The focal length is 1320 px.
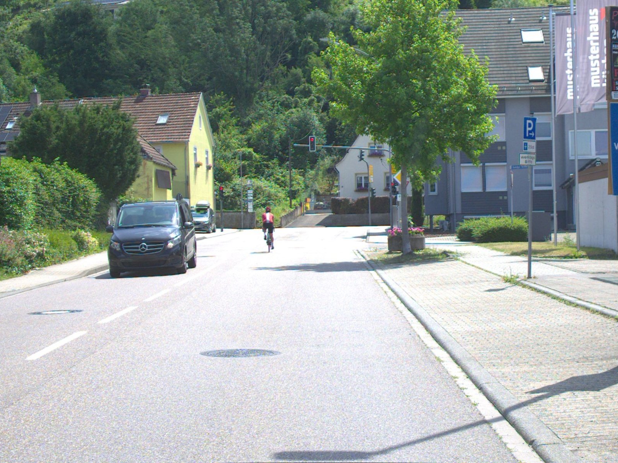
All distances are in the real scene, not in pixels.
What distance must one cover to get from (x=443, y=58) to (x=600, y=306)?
757 inches

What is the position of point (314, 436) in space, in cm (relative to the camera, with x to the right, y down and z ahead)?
(4, 138, 897)

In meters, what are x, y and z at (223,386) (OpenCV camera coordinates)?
(-0.73, 1.32, 11.35)

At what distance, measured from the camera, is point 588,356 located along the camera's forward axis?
13.0 metres

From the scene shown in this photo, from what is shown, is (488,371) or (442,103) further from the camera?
(442,103)

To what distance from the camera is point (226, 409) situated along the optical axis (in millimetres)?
10207

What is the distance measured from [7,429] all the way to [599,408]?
4296mm

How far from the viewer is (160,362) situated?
43.3 feet

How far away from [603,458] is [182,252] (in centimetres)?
2529

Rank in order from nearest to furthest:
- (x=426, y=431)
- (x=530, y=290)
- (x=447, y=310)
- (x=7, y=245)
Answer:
(x=426, y=431), (x=447, y=310), (x=530, y=290), (x=7, y=245)

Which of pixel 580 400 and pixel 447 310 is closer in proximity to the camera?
pixel 580 400

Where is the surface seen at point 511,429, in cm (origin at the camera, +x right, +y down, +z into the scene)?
(143, 139, 935)

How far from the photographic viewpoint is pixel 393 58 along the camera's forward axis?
3873 centimetres

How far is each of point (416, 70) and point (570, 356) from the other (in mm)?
23348

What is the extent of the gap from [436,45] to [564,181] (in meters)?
35.6

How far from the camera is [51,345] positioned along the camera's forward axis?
49.3 ft

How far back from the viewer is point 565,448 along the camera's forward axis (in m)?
8.33

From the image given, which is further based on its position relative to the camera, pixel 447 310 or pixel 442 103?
pixel 442 103

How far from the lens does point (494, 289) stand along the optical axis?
2304 cm

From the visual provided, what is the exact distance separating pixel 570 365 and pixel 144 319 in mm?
7342

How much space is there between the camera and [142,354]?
1374 centimetres

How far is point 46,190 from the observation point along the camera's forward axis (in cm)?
4265

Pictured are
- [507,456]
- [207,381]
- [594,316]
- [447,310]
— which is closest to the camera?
[507,456]
